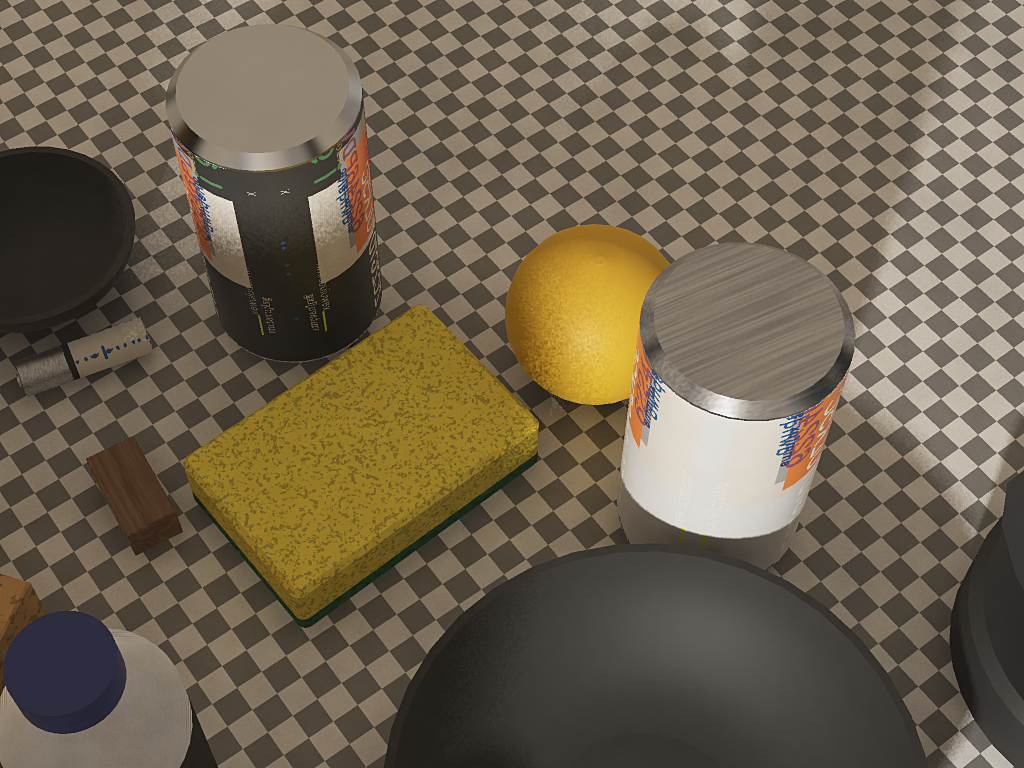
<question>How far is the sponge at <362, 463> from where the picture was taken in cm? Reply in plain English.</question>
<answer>Looks like 58.3 cm.</answer>
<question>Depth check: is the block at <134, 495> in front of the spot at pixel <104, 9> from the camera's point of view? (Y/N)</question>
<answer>Y</answer>
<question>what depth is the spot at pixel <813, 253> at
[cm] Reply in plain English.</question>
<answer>I'd estimate 66.8 cm.</answer>
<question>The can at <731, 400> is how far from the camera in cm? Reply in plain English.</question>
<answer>About 48.7 cm from the camera.</answer>
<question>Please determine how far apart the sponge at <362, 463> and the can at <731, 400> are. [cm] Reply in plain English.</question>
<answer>Best guess: 15.4 cm.</answer>
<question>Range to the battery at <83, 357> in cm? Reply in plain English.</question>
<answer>About 62.3 cm from the camera.</answer>
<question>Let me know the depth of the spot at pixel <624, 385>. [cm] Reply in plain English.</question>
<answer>59.3 cm or so.</answer>
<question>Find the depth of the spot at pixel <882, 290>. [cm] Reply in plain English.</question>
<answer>It's about 65.9 cm away.</answer>
